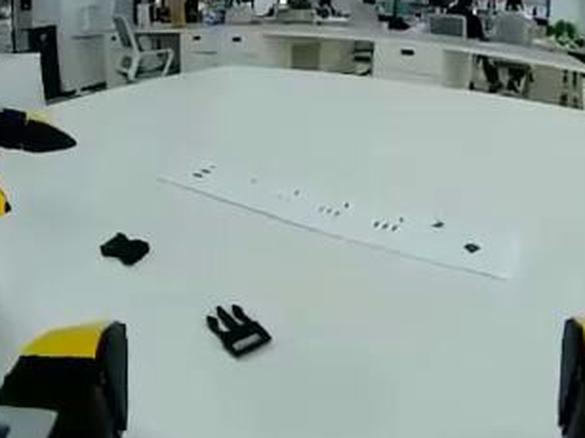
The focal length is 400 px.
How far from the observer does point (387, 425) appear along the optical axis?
0.450 ft

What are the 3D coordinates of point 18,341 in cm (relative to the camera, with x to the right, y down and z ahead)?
(-14.0, 6.8, 16.4)

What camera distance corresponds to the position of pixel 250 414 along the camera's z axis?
0.145 m

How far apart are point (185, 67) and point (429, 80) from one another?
1.815 metres

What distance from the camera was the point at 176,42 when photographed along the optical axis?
2.998m

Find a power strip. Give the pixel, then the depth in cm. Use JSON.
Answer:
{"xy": [340, 214], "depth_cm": 28.4}

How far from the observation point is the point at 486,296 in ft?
0.649

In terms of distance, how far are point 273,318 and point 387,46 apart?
2061 mm

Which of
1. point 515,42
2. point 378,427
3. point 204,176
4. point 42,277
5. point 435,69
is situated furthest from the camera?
point 515,42

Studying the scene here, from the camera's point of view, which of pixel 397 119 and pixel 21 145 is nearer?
pixel 21 145

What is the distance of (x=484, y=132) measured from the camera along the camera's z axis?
1.511 ft

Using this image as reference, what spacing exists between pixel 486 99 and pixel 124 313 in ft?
2.212

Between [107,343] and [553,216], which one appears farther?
[553,216]

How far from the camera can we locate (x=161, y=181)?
13.21 inches

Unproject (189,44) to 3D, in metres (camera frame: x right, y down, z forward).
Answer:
(-0.788, -1.252, 2.708)

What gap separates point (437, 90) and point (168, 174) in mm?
544

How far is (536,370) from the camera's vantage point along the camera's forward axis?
0.487 ft

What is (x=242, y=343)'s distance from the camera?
0.573 feet
